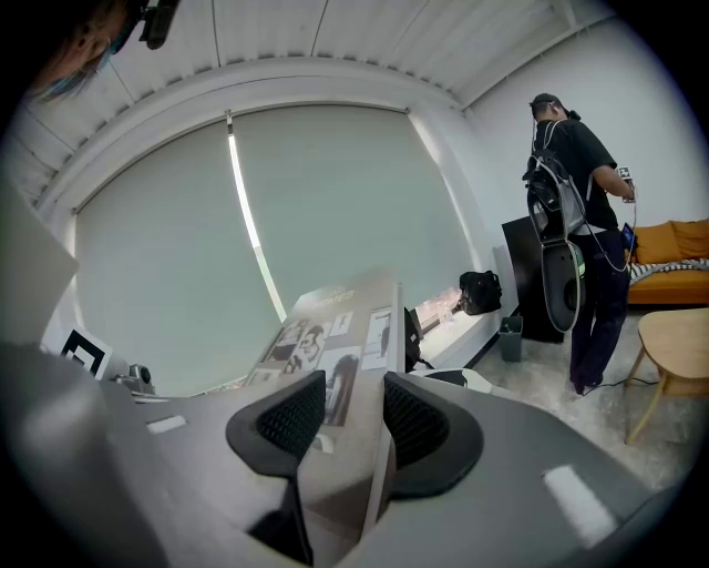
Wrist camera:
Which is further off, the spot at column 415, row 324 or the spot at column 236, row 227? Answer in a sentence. Of the spot at column 415, row 324 and the spot at column 236, row 227, the one farther from the camera is the spot at column 415, row 324.
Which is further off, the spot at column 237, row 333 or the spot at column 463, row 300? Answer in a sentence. Of the spot at column 237, row 333 and the spot at column 463, row 300, the one farther from the camera is the spot at column 463, row 300.
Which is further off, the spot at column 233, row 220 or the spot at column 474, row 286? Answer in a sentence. Of the spot at column 233, row 220 and the spot at column 474, row 286, the one farther from the camera is the spot at column 474, row 286.
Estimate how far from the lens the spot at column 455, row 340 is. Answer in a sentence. The spot at column 455, row 340 appears at a camera distance of 105.9 cm.
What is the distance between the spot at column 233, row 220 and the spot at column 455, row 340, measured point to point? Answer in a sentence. The distance of the spot at column 233, row 220 from the spot at column 455, row 340 is about 163.1 cm.
